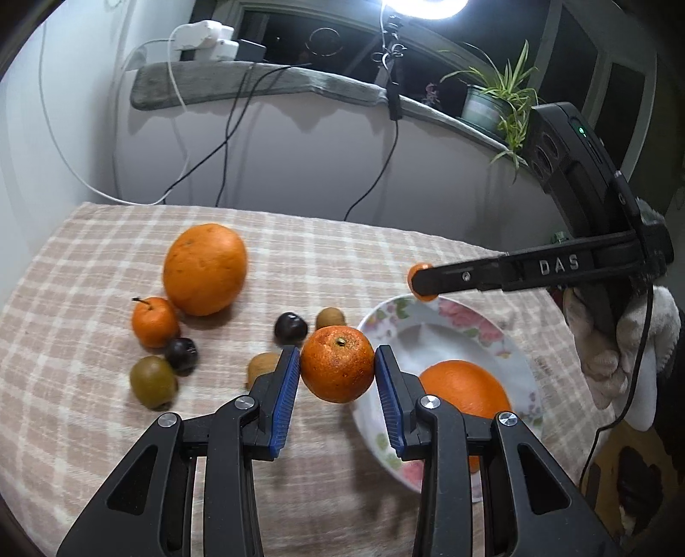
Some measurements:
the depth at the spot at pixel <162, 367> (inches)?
5.1 inches
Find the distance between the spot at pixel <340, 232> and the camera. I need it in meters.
0.334 meters
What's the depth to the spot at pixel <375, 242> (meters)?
0.339 meters
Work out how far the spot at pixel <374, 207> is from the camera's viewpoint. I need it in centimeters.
52.0 centimeters
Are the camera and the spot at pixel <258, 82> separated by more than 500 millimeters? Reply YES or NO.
NO
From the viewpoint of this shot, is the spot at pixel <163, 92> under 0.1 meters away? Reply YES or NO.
NO
